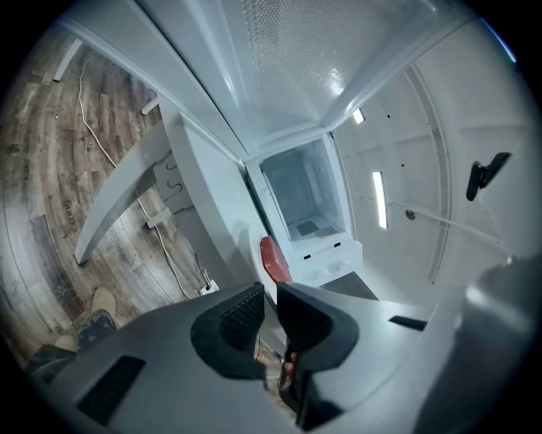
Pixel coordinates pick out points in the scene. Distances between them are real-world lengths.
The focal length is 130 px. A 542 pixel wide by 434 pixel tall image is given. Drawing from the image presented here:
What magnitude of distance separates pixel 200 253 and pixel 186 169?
10.2cm

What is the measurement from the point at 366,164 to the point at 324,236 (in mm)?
3874

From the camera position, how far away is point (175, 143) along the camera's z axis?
94 millimetres

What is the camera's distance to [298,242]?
41.1 centimetres

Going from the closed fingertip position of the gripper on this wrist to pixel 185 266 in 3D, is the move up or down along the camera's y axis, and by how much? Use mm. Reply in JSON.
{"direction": "down", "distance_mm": 297}

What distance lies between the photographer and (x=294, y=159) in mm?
507

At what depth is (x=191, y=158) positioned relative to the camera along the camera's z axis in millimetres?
99

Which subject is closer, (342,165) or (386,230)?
(342,165)

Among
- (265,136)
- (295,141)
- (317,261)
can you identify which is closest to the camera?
(265,136)

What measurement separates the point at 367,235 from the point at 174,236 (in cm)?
436.3

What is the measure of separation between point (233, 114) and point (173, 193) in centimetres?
11.1

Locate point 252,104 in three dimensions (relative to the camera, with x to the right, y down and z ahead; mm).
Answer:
(-18, -122, 109)

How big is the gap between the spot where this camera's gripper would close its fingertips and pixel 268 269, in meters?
0.047

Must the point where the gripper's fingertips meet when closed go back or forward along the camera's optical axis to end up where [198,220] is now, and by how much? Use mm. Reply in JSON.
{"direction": "forward", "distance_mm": 27}

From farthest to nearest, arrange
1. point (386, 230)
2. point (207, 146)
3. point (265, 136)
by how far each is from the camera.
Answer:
point (386, 230)
point (265, 136)
point (207, 146)

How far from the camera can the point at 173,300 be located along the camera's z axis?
1.971 ft

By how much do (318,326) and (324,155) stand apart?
0.352 meters

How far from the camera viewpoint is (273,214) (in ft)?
1.066

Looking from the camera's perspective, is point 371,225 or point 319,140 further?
point 371,225

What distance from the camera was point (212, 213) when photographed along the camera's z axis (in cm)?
11.3

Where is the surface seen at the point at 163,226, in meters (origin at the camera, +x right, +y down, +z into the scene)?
(-0.739, 0.055, 0.743)

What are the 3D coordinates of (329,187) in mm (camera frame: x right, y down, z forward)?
(203, -107, 407)

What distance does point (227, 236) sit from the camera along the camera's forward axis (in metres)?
0.119

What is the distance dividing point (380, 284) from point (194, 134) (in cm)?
367.4

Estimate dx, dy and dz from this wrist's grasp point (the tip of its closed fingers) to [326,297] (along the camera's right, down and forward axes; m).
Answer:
(0.028, -0.003, -0.040)

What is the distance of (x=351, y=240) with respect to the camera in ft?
1.174
